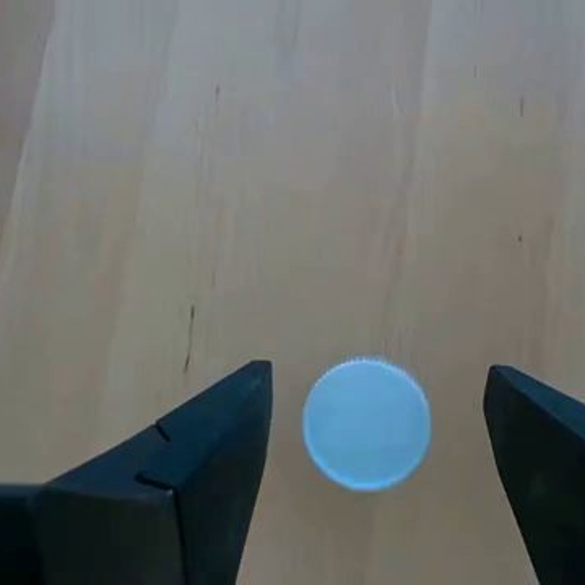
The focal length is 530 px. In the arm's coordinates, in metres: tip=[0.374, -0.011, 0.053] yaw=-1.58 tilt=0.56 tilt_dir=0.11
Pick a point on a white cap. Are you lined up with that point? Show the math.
White cap: at (366, 411)
Where the gripper would land: (381, 389)
Offset right in the image ≈ -0.003 m
Offset up in the image ≈ -0.004 m
Image right, in the arm's axes = (cos(yaw), sin(yaw)) = (cos(-1.58), sin(-1.58)) = (-0.009, -1.000)
Image up, in the arm's axes = (-sin(yaw), cos(yaw)) = (1.000, -0.009)
Move = offset right · image right + offset up · image up = -0.003 · (-0.009, -1.000) + (-0.004) · (1.000, -0.009) = (-0.004, 0.003) m
New position = tip + move = (0.374, -0.011) + (-0.004, 0.003) = (0.370, -0.008) m
Distance to move = √((-0.004)² + 0.003²) = 0.005 m
Lined up (within 0.02 m)? 0.005 < 0.02, so yes
